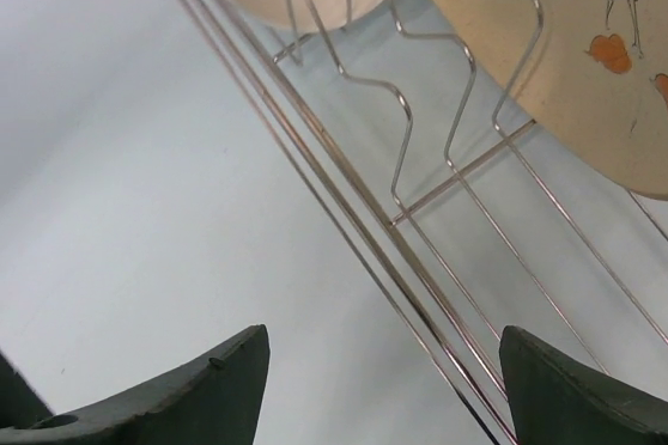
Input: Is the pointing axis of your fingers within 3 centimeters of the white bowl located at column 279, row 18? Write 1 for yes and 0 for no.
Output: 0
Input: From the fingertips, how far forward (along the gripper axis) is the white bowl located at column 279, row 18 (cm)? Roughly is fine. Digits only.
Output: 19
